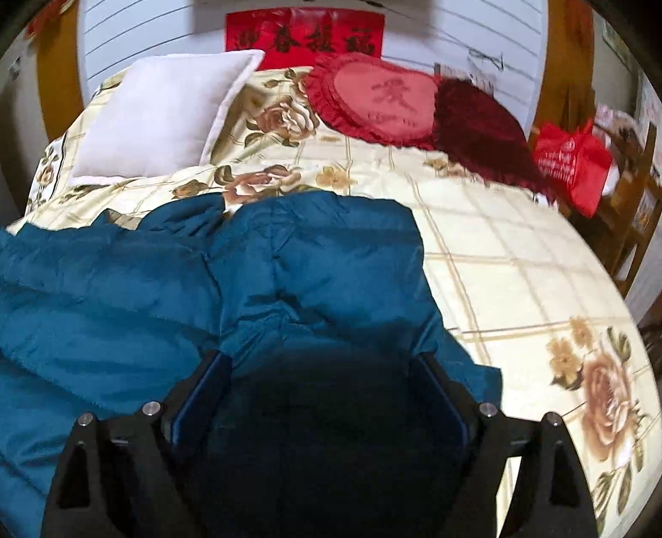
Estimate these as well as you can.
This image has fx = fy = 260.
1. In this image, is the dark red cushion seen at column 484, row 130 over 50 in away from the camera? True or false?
False.
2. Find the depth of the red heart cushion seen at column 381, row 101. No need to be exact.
59 cm.
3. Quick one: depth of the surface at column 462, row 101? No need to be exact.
61 cm.
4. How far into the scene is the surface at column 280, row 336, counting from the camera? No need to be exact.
12 cm.
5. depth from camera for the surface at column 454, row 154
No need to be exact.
59 cm.
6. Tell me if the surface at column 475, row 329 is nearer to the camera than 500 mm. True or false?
True.
